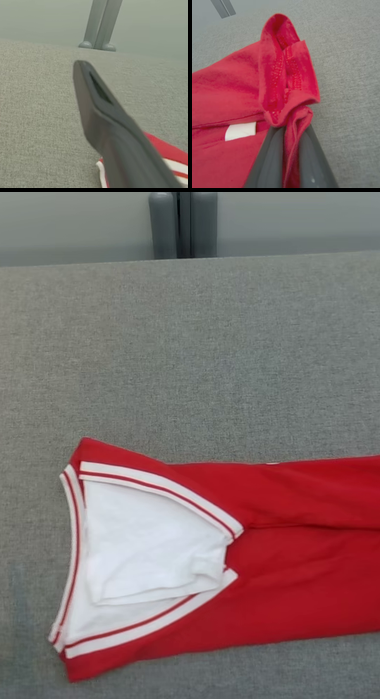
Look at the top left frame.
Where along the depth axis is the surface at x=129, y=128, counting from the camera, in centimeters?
Estimated at 8.2cm.

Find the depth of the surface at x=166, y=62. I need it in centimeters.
I'd estimate 48.6cm.

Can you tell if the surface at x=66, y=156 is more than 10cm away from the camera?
Yes.

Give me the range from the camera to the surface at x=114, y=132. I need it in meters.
Its depth is about 0.081m.

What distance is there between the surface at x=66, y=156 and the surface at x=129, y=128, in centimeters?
I get 18.3cm.

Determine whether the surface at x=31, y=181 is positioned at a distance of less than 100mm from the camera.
No.

